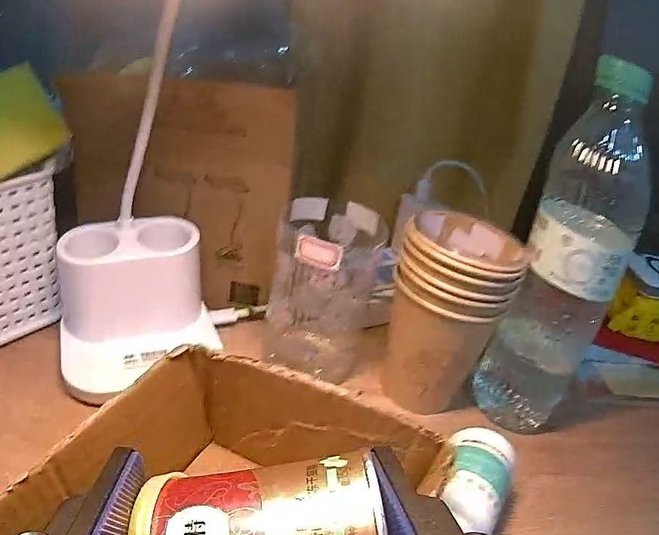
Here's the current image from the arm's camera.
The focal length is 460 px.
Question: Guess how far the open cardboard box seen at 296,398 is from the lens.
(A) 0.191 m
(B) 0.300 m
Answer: (A) 0.191 m

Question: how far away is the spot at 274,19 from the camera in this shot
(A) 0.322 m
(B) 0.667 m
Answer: (A) 0.322 m

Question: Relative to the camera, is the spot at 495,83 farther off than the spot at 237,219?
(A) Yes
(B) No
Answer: (A) Yes

